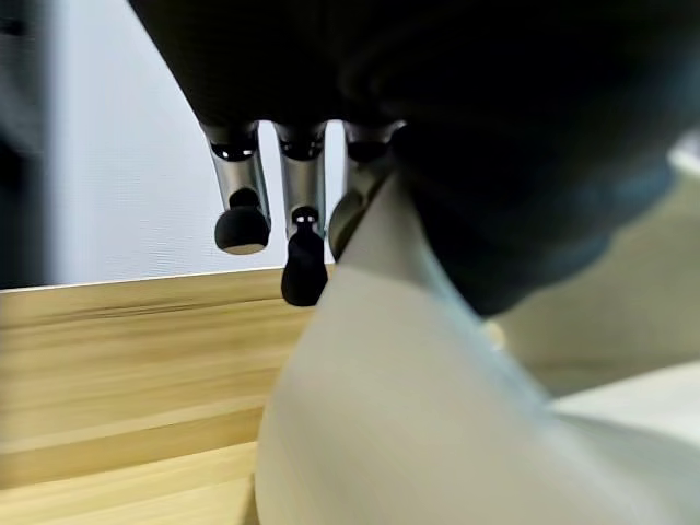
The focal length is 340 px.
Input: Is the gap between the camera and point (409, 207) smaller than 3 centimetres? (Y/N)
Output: N
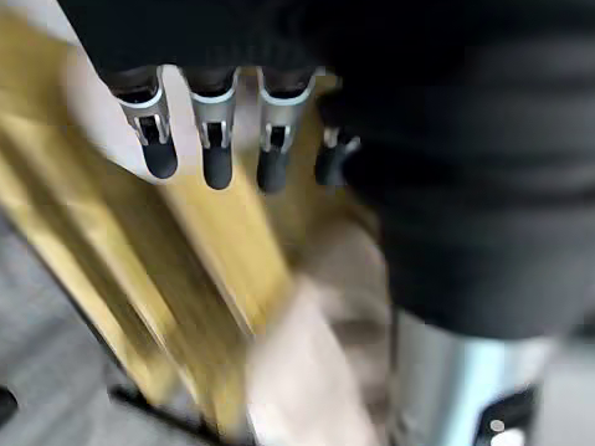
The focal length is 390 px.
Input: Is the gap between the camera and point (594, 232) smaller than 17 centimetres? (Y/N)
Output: Y
